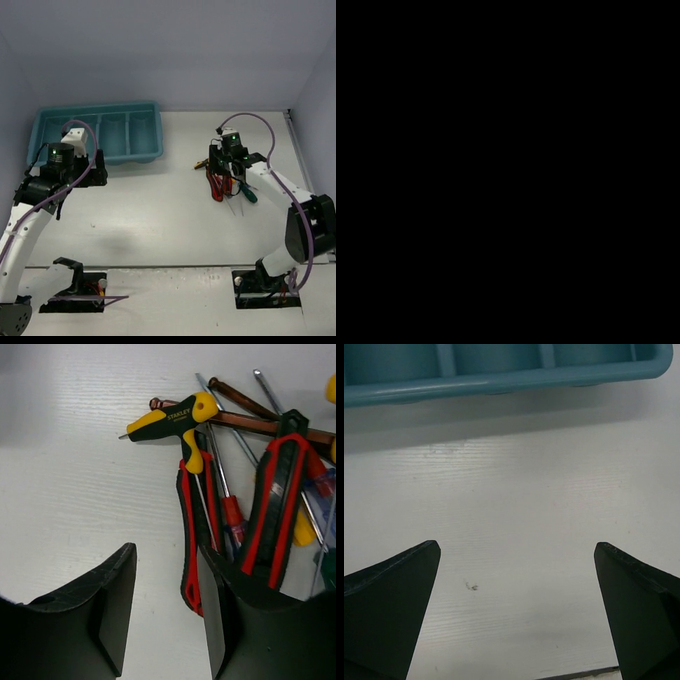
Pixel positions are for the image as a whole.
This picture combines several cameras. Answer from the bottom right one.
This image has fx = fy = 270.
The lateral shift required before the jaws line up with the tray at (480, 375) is 4.3 centimetres left.
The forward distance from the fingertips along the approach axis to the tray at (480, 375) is 20.8 centimetres.
